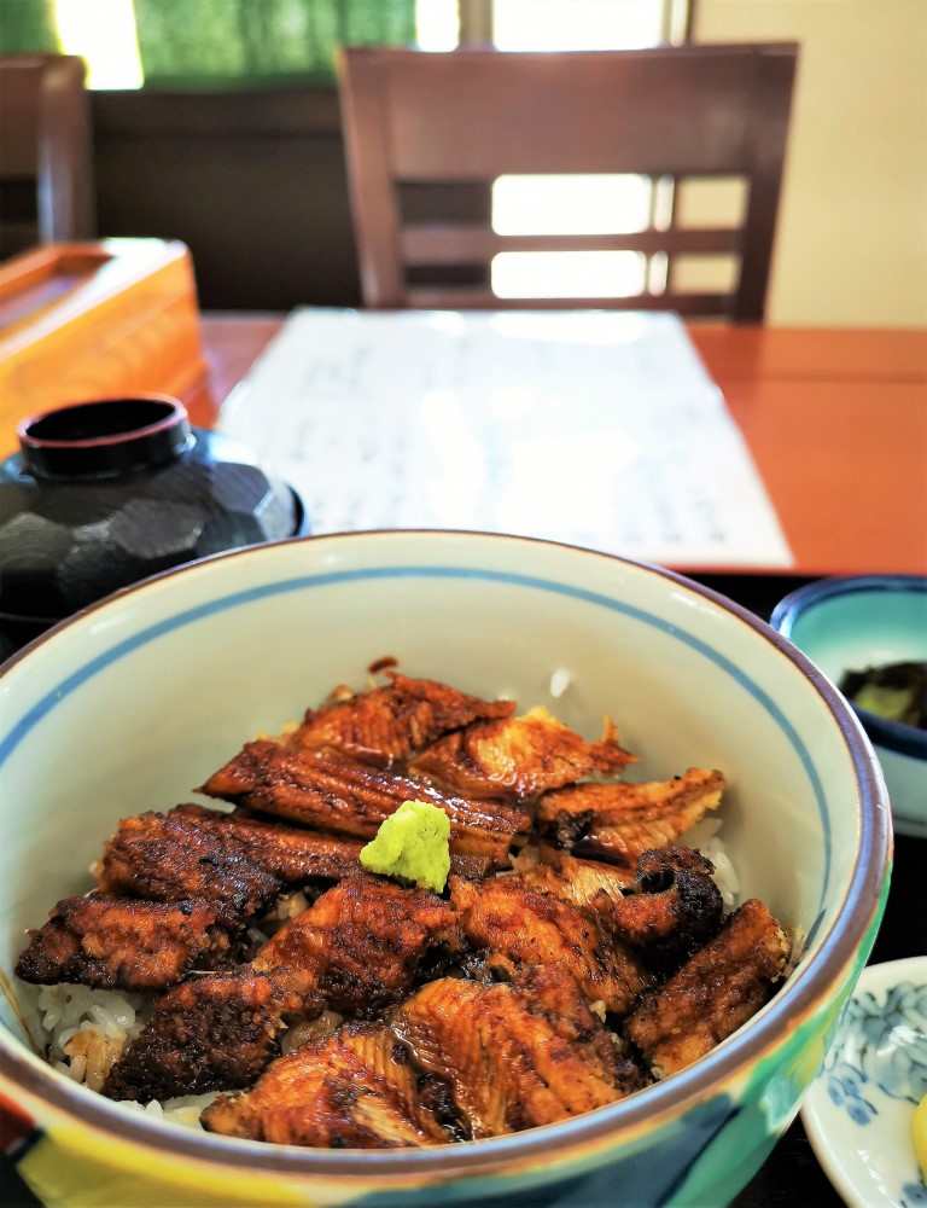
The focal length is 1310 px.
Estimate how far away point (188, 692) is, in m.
0.525
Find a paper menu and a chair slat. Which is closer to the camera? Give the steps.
Paper menu: at (508, 429), depth: about 87.0 cm
Chair slat: at (493, 244), depth: about 116.5 cm
Compare the depths: 87.0 < 116.5
Answer: paper menu
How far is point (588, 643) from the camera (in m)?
0.528
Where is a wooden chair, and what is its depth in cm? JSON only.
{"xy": [557, 131], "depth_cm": 109.9}
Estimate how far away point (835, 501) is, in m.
0.756
